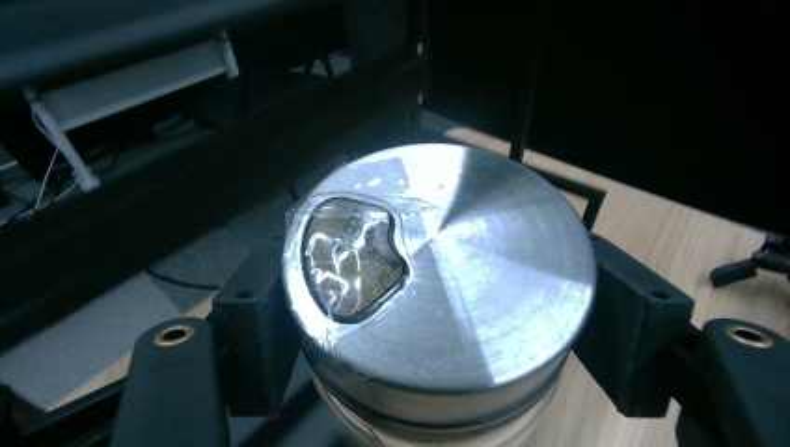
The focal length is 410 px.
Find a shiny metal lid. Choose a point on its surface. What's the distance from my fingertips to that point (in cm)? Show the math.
Where the fingertips would meet: pixel (429, 250), depth: about 11.4 cm
Shiny metal lid: pixel (440, 261), depth: about 7.8 cm
Ahead = object depth - fingertip depth = 7.8 - 11.4 = -3.6 cm
Right of the fingertips: about -0.1 cm
Down from the fingertips: about 0.0 cm
Straight-line distance = sqrt(ahead^2 + right^2 + down^2) = sqrt((-3.6)^2 + (-0.1)^2 + 0.0^2) = 3.6 cm
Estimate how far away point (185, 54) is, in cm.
170.3
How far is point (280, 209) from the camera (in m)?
1.637
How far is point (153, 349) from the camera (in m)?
0.065
